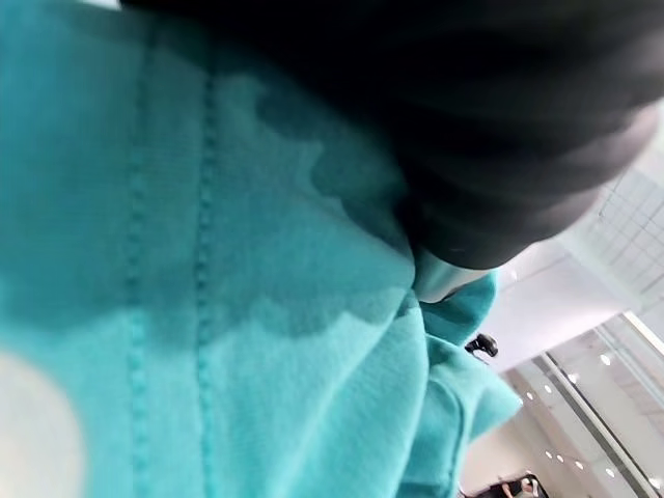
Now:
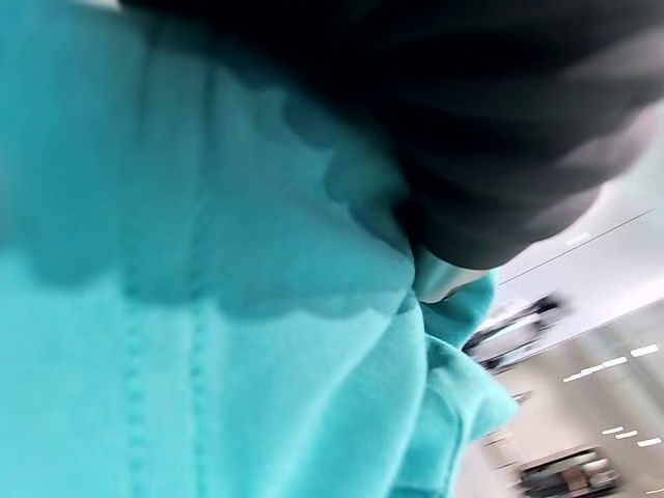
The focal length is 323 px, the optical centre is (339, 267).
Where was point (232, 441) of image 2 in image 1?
out of view
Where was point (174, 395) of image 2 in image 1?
out of view
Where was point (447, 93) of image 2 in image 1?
on the gripper
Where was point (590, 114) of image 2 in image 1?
on the gripper
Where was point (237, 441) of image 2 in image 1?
out of view
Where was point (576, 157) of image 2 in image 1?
on the gripper
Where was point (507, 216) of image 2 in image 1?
on the gripper
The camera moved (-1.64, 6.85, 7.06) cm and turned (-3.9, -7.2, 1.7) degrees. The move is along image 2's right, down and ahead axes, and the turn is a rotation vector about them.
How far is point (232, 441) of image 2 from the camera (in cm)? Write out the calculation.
In image 1: out of view, so can't triangulate
Estimated depth ≈ 7.0 cm
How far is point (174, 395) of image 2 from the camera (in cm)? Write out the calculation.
In image 1: out of view, so can't triangulate
Estimated depth ≈ 6.5 cm
